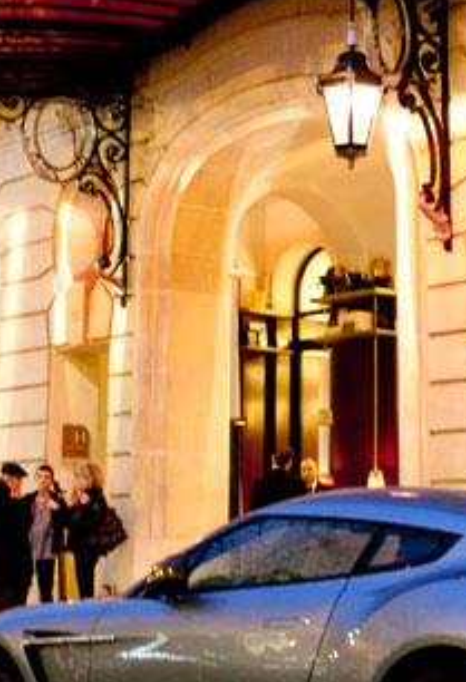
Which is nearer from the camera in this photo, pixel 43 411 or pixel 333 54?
pixel 333 54

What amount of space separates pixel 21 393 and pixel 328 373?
11.7 feet

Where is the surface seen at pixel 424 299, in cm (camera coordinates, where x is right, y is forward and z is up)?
(157, 1292, 34)

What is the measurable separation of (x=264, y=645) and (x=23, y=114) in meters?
10.6

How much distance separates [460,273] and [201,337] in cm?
435

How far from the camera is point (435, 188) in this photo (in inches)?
505

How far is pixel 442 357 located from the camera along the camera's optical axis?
12.7 metres

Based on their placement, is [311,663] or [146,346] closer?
[311,663]

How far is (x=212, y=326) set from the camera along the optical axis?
1650cm

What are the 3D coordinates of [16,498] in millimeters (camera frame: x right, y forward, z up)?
(-1944, 14601, -1404)

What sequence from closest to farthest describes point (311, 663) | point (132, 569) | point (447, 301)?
point (311, 663)
point (447, 301)
point (132, 569)

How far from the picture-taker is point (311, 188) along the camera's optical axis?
1769cm

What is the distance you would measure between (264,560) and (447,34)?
24.8 ft

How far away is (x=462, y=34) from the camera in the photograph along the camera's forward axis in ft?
42.3

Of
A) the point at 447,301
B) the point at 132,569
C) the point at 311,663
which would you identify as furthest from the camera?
the point at 132,569

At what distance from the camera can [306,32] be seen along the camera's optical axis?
1426 cm

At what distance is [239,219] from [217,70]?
2.12 m

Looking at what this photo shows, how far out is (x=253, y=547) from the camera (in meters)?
6.49

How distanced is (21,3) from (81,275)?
12.2ft

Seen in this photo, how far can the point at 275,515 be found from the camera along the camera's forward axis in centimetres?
650

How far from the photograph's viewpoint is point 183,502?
16.1m

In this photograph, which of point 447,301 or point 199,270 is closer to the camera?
point 447,301

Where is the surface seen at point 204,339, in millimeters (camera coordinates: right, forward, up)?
(-297, 16443, 16)
